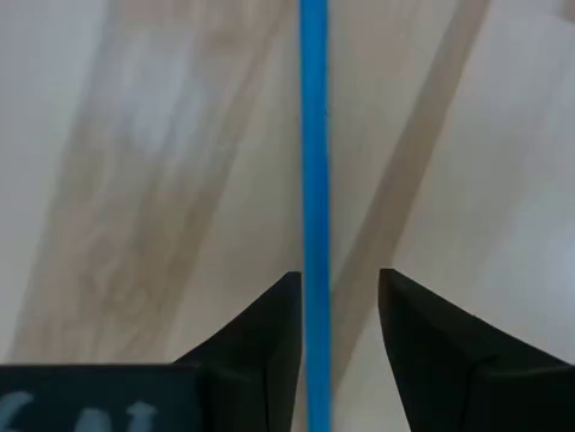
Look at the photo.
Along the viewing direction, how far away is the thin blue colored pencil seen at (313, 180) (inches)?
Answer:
4.5 inches
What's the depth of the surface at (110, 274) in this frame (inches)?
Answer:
4.8 inches
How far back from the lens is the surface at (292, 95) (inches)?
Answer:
4.4 inches
